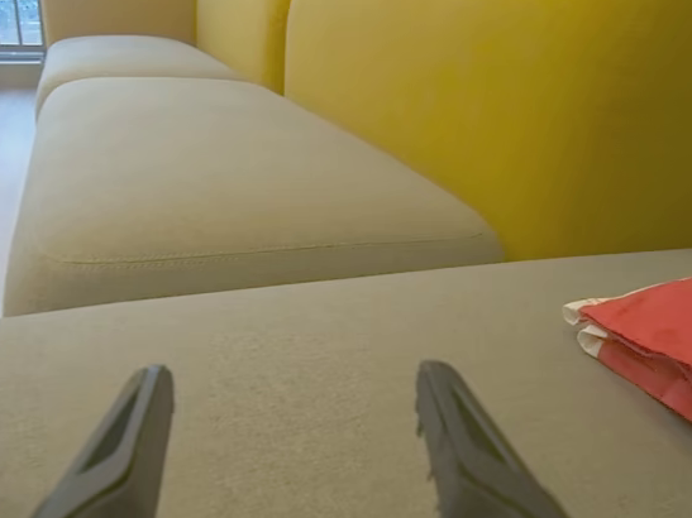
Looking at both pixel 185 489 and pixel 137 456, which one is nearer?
pixel 137 456

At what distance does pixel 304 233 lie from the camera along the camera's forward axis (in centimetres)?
66.9

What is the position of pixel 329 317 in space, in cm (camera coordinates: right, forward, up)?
(-1.0, 40.9, -3.9)

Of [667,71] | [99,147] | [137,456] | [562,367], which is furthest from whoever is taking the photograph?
[99,147]

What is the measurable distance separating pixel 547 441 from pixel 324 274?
390 millimetres

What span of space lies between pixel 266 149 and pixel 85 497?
876 mm

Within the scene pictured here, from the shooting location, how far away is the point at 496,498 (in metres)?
0.077

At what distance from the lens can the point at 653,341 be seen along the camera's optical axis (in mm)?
331

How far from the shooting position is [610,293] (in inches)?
18.80

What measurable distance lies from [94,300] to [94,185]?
19.7 cm

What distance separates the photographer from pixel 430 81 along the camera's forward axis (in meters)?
0.989

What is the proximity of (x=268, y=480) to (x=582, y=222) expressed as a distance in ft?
1.963

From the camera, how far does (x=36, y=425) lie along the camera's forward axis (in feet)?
0.920

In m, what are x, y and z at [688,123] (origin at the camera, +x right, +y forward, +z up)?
(0.379, 0.733, 0.149)

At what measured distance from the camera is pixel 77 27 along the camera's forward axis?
262.9 cm

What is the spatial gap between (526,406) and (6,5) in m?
3.956

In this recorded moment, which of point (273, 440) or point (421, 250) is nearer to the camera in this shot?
point (273, 440)

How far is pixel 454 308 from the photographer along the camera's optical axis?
43.3 centimetres

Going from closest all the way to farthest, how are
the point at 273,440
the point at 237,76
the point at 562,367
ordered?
the point at 273,440 → the point at 562,367 → the point at 237,76

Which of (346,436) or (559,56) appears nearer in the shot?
(346,436)

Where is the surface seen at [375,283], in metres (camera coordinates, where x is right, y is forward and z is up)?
(0.022, 0.471, -0.019)

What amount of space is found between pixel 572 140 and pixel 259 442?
57.9cm

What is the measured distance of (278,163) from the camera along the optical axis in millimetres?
855
